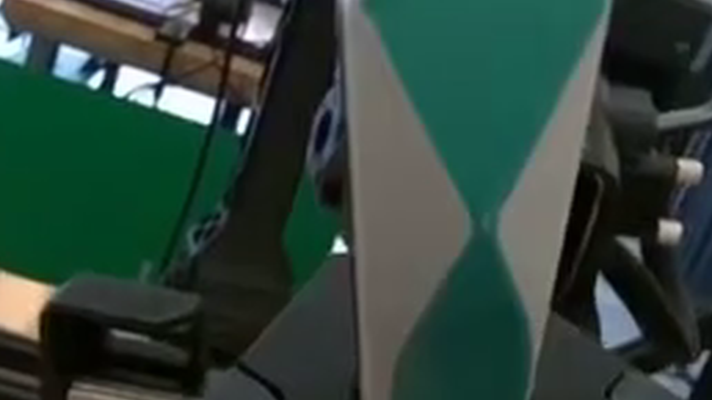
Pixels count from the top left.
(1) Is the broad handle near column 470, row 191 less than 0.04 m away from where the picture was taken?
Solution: no
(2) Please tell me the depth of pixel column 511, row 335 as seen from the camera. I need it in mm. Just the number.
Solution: 70
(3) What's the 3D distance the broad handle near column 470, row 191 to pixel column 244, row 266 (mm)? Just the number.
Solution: 529
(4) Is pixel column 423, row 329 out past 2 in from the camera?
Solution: yes
